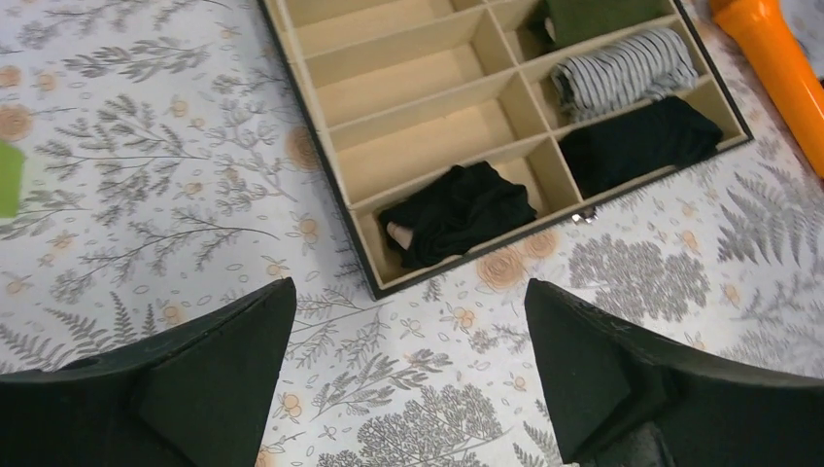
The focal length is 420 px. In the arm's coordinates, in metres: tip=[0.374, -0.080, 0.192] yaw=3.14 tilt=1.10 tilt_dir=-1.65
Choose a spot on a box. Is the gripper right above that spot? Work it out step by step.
Box: at (419, 146)
Where the gripper would land: (378, 312)
Offset right in the image ≈ 0.031 m
Offset up in the image ≈ 0.134 m
Image right, in the arm's axes = (cos(yaw), sin(yaw)) = (cos(3.14), sin(3.14)) = (-1.000, 0.002)
Image up, in the arm's axes = (-sin(yaw), cos(yaw)) = (-0.002, -1.000)
Move = offset right × image right + offset up × image up = 0.031 × (-1.000, 0.002) + 0.134 × (-0.002, -1.000) = (-0.031, -0.134) m
New position = tip + move = (0.374, -0.080) + (-0.031, -0.134) = (0.343, -0.214) m
Length of the move = √((-0.031)² + (-0.134)²) = 0.138 m
Lined up (within 0.02 m)? 0.138 ≥ 0.02, so no
